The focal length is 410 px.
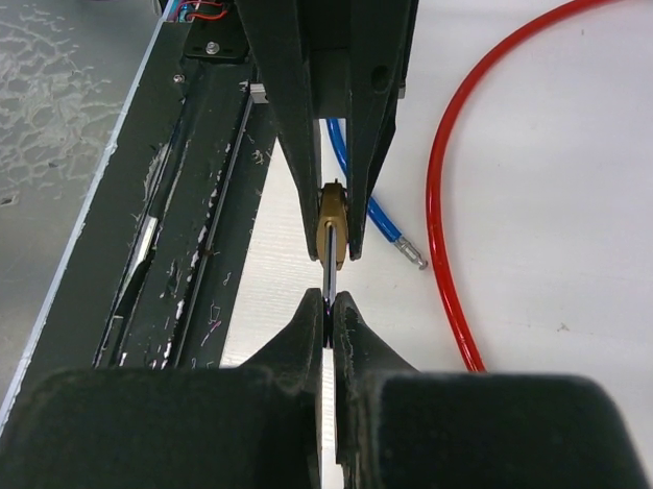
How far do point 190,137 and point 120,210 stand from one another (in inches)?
3.89

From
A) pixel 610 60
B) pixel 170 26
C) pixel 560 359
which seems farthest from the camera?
pixel 170 26

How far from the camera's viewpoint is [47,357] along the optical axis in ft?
1.135

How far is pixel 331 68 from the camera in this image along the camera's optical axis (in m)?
0.179

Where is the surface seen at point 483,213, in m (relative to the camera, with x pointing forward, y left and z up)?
(0.353, -0.137, 0.027)

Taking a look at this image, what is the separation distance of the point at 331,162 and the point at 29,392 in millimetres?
325

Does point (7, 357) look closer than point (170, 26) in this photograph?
Yes

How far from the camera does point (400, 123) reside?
0.393 meters

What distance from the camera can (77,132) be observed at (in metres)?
0.428

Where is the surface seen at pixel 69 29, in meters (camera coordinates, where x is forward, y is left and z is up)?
(0.485, 0.303, 0.254)

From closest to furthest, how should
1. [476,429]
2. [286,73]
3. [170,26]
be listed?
1. [476,429]
2. [286,73]
3. [170,26]

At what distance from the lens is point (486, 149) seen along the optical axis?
1.227 feet

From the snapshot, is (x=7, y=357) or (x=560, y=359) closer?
(x=560, y=359)

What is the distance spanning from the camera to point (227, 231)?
0.385 metres

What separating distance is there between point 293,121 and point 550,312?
26.7 centimetres

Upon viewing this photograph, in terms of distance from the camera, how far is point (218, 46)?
438 mm

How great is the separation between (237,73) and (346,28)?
31.1cm

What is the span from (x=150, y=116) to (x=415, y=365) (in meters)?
0.355

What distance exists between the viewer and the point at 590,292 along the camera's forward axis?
320mm

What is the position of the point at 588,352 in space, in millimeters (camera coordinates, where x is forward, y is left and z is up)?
(305, -200, -83)

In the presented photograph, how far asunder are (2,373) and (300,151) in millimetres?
353

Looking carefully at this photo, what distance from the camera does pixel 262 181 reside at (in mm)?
397

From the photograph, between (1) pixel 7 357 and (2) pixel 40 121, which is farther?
(2) pixel 40 121
